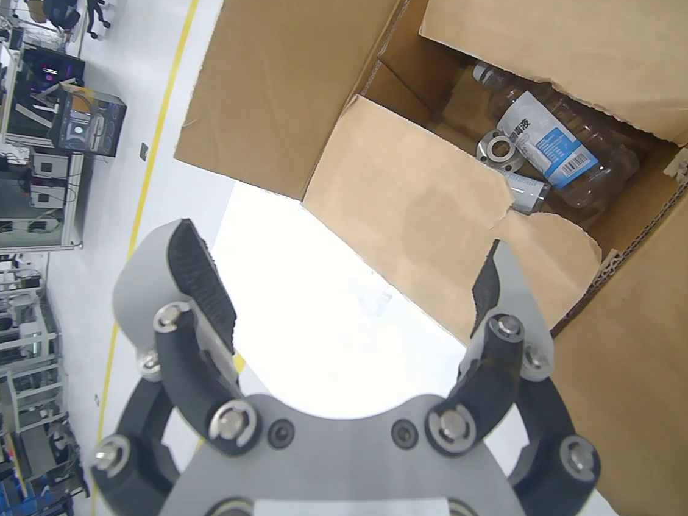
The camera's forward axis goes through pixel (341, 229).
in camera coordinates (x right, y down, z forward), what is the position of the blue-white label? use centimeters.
(18.8, -8.5, 27.3)

